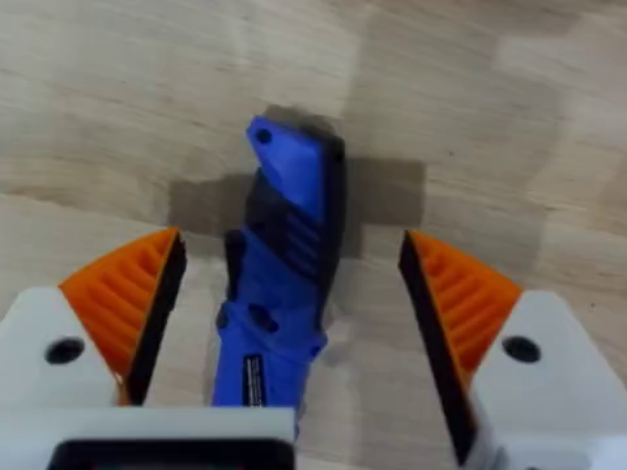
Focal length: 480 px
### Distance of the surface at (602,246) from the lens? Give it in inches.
approximately 9.8 inches

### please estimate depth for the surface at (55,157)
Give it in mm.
approximately 236 millimetres

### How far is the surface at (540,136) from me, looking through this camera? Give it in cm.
approximately 23.0 centimetres

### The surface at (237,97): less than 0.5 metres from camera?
yes

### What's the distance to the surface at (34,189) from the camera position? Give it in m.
approximately 0.242 metres

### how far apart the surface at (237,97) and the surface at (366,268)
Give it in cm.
approximately 10.9 centimetres

